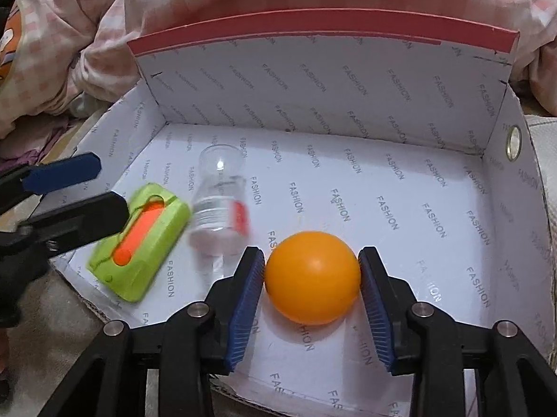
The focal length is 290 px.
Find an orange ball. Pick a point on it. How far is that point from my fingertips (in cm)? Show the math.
Where the fingertips would meet: pixel (315, 260), depth: about 12.9 cm
Orange ball: pixel (313, 269), depth: about 10.1 cm
Ahead = object depth - fingertip depth = 10.1 - 12.9 = -2.8 cm
Right of the fingertips: about -0.1 cm
Down from the fingertips: about -0.5 cm
Distance = sqrt(ahead^2 + right^2 + down^2) = sqrt((-2.8)^2 + (-0.1)^2 + (-0.5)^2) = 2.8 cm
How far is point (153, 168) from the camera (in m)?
0.211
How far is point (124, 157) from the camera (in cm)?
21.1
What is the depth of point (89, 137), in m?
0.173
